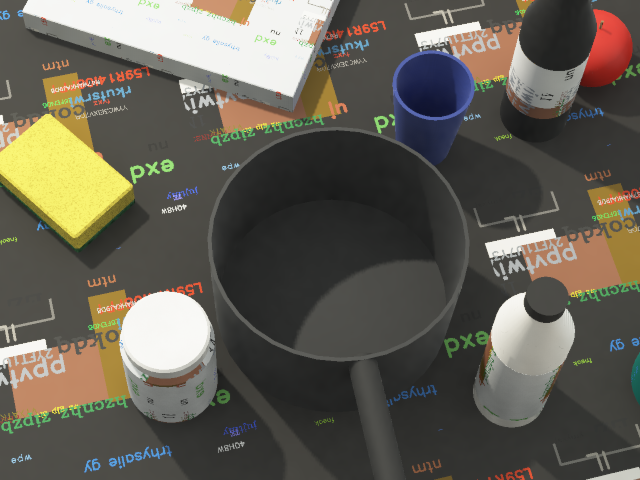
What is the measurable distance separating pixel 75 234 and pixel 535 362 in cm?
39.8

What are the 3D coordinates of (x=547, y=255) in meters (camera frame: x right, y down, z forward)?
(0.192, 0.013, 1.314)

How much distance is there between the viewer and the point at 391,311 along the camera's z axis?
4.204 feet

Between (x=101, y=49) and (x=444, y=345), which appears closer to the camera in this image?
(x=444, y=345)

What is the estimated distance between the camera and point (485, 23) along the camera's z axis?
4.653 ft

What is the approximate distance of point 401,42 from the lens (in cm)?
140.6

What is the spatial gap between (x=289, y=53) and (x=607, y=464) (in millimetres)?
446

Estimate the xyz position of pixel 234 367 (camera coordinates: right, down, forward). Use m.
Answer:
(-0.069, 0.103, 1.259)

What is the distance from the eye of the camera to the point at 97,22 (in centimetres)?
137.2

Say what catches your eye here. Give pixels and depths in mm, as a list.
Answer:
- jar (169,357): 1146 mm
- cup (431,96): 1334 mm

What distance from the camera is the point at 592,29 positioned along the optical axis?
4.065 ft

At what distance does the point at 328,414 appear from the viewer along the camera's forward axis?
48.95 inches

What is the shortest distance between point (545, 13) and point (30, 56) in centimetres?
46.5

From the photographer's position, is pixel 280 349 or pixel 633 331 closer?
pixel 280 349

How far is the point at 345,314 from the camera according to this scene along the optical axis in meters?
1.279

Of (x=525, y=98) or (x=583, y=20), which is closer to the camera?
(x=583, y=20)

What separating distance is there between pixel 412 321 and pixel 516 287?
0.311 ft

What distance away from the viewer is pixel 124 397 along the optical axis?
124.4 cm
